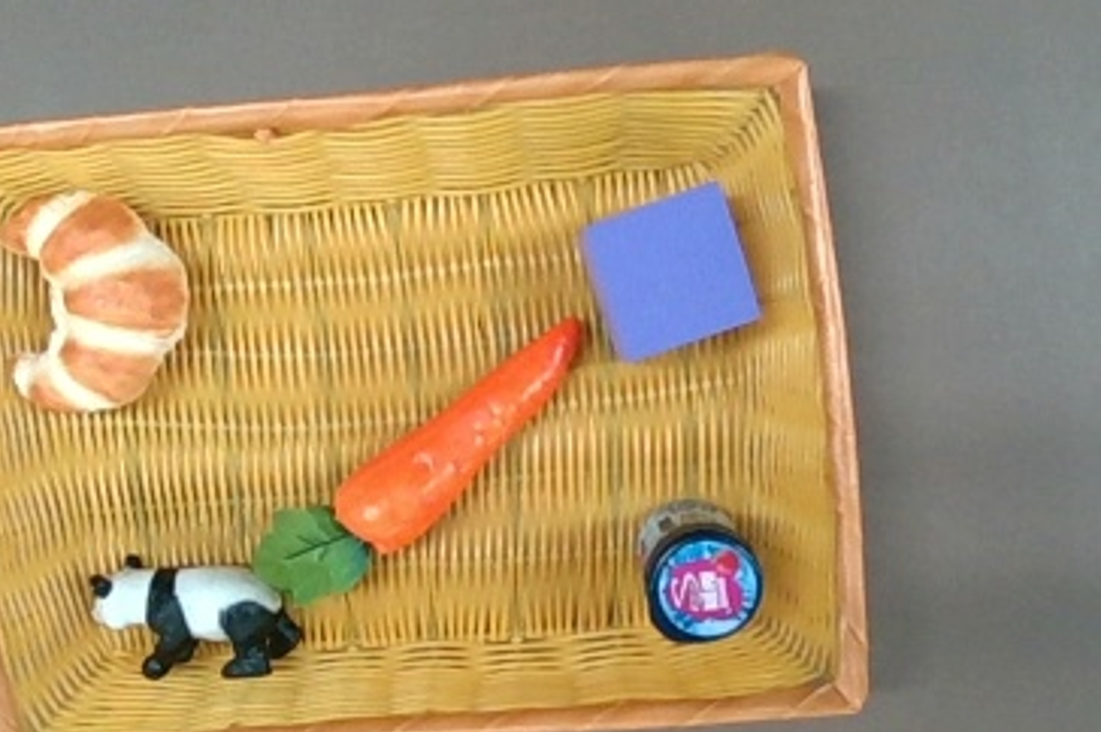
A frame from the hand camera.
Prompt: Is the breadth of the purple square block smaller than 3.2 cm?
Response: no

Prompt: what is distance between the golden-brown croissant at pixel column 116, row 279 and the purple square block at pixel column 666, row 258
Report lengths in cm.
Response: 23.7 cm

